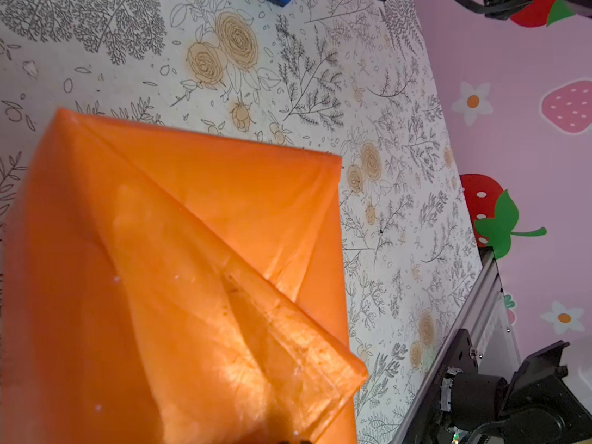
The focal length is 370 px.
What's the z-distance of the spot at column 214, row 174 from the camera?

8.9 centimetres.

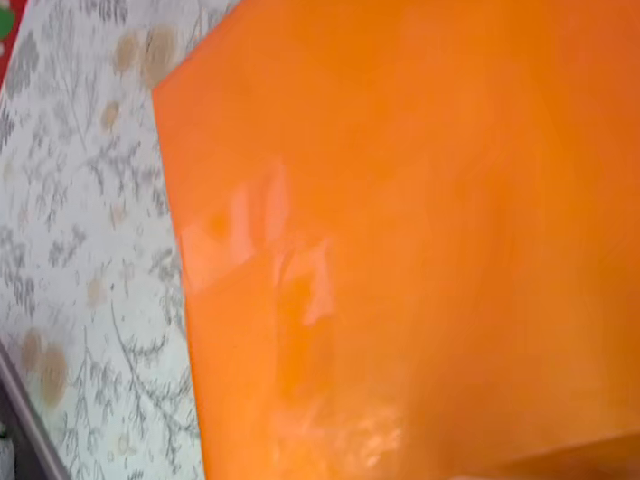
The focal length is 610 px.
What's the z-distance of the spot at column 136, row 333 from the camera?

33.4 centimetres.

